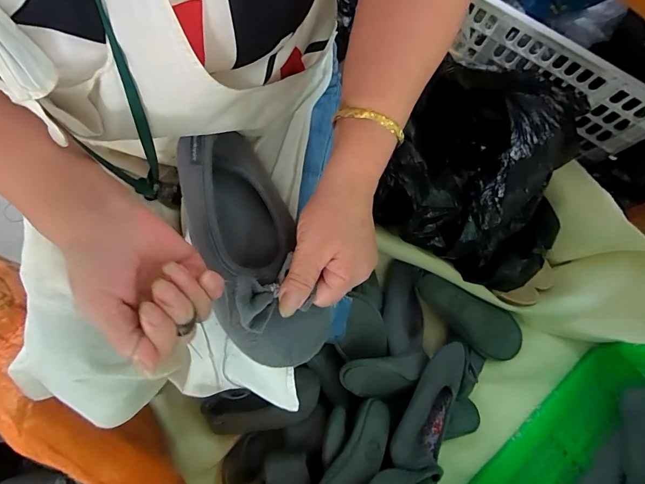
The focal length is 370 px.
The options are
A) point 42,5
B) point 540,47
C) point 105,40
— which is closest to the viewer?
point 42,5

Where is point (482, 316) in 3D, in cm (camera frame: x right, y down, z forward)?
(31.6, 14.8, 76.9)

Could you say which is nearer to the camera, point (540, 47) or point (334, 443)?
point (334, 443)

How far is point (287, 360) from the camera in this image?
0.996 feet

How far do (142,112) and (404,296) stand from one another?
2.076ft

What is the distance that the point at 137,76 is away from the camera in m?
0.224

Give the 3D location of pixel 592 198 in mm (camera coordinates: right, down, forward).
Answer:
(492, -79, 720)

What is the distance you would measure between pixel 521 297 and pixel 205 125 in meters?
0.691

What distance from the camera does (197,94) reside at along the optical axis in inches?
9.26

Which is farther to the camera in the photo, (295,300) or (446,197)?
(446,197)

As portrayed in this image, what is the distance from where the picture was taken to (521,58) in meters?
0.776

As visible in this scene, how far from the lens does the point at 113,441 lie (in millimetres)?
487

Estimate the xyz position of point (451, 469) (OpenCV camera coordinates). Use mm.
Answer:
(260, 464, 781)

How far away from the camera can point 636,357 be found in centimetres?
77.7

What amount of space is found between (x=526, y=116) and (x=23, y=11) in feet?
2.057

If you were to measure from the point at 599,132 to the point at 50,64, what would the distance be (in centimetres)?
94.8

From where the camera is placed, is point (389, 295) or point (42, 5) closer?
point (42, 5)

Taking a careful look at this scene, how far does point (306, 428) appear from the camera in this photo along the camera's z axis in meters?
0.680

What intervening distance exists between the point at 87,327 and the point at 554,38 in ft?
2.844

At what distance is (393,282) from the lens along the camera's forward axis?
0.785 m

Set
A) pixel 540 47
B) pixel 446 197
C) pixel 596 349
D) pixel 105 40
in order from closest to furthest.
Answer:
1. pixel 105 40
2. pixel 446 197
3. pixel 540 47
4. pixel 596 349

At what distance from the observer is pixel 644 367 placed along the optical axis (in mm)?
765

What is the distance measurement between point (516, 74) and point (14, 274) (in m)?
0.915
